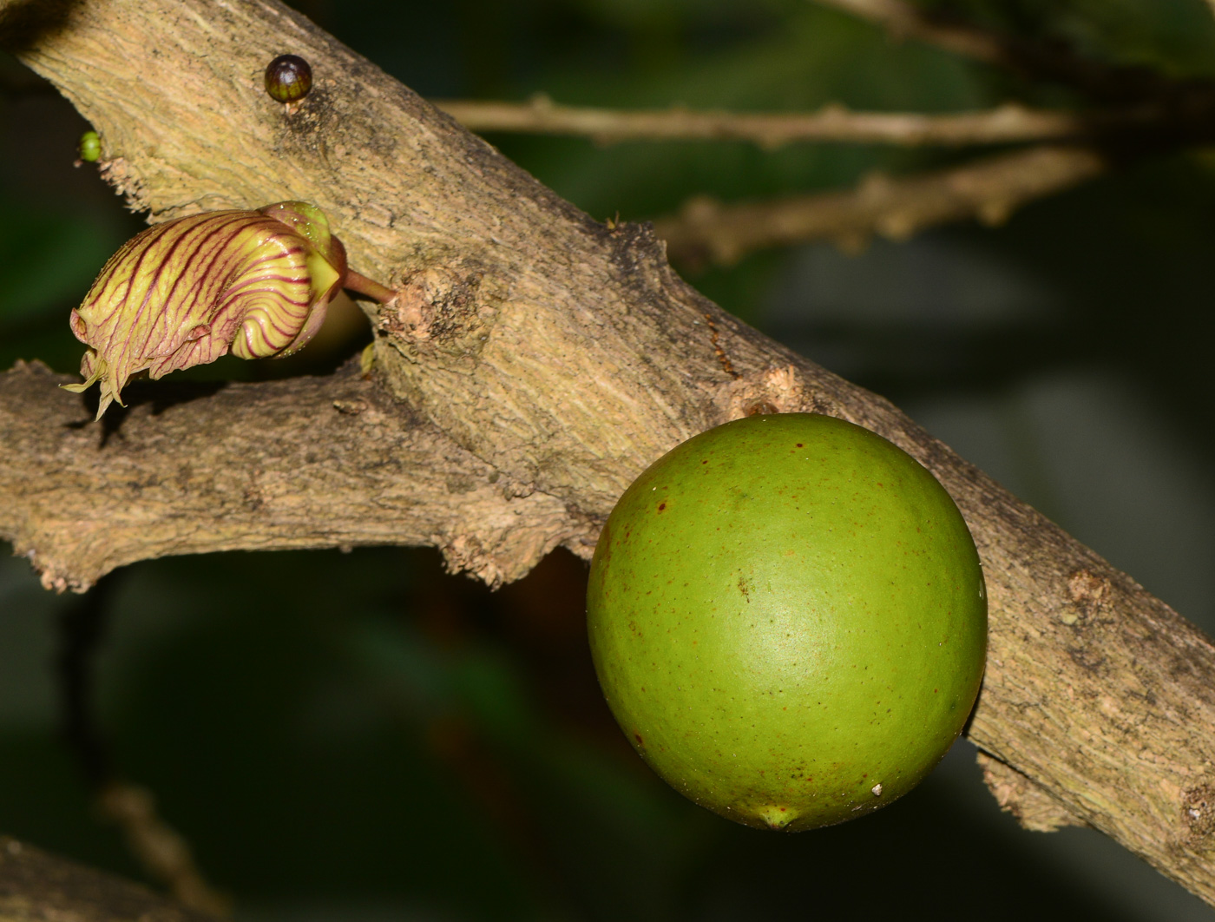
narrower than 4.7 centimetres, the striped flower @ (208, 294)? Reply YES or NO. YES
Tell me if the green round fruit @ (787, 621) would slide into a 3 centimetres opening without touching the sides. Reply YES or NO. NO
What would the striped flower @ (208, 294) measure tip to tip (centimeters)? about 5.1 centimetres
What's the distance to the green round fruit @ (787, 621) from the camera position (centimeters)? about 30.8 centimetres
